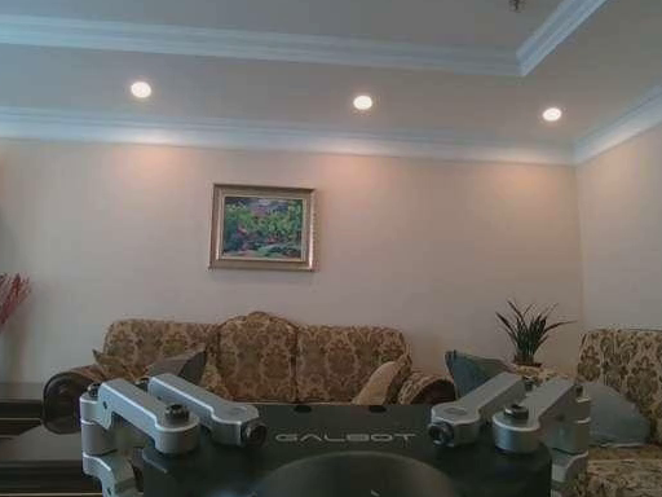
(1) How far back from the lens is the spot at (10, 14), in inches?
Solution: It's roughly 102.0 in from the lens.
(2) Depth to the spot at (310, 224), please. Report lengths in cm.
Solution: I'd estimate 370.3 cm.
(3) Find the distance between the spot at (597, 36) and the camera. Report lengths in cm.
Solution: About 267.0 cm from the camera.
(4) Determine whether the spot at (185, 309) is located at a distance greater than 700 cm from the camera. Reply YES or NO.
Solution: NO
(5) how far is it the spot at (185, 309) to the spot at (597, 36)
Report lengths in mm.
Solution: Estimated: 2962 mm.
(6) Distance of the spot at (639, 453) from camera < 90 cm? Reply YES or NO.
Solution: NO
